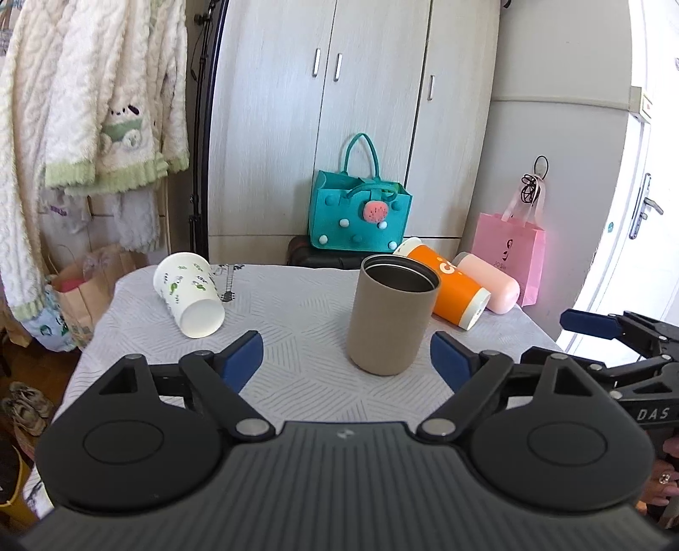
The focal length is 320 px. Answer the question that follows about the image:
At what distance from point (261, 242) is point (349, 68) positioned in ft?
2.16

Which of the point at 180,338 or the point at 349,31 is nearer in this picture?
the point at 180,338

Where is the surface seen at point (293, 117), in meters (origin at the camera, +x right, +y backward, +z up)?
(-0.157, -0.912, 0.454)

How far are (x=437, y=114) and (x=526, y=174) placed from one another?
15.49 inches

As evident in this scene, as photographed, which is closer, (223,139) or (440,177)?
(223,139)

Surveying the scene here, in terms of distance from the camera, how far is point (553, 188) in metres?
0.85

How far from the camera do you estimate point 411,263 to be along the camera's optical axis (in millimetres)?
308

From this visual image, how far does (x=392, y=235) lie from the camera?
3.185 feet

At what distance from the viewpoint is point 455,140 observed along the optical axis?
1.12 meters

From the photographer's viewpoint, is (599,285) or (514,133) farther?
(514,133)

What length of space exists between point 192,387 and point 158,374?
17mm

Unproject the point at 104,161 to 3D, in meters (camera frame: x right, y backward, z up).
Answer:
(-0.507, -0.505, 0.214)

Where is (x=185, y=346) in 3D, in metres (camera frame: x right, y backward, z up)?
(-0.159, -0.284, -0.085)

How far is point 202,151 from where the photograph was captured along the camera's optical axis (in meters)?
0.85

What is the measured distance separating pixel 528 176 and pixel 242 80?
3.182ft

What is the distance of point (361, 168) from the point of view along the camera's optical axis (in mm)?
1045

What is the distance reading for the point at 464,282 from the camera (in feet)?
1.25

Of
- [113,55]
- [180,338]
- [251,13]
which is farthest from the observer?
[251,13]

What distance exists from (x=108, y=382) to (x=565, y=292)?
1.05m

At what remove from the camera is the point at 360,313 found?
11.03 inches

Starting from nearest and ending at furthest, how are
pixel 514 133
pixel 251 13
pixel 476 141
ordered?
pixel 251 13 → pixel 514 133 → pixel 476 141

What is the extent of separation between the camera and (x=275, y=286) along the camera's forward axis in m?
0.42

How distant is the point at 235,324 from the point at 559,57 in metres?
1.23
